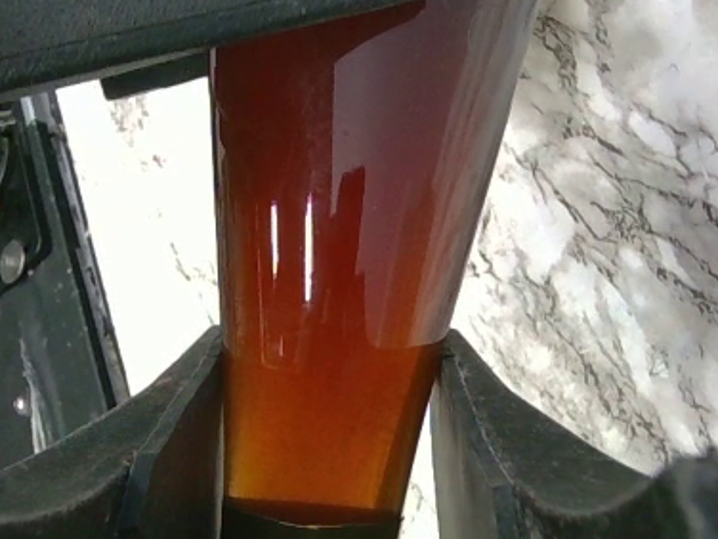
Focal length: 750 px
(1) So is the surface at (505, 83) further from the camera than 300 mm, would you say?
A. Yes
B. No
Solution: B
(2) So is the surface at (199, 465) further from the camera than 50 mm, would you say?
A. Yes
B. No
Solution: A
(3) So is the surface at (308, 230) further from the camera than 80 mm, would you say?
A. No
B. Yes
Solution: B
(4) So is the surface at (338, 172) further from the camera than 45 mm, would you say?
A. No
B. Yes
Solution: B
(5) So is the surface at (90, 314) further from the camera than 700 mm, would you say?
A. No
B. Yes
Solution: A
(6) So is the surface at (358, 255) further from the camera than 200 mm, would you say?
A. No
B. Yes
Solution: A
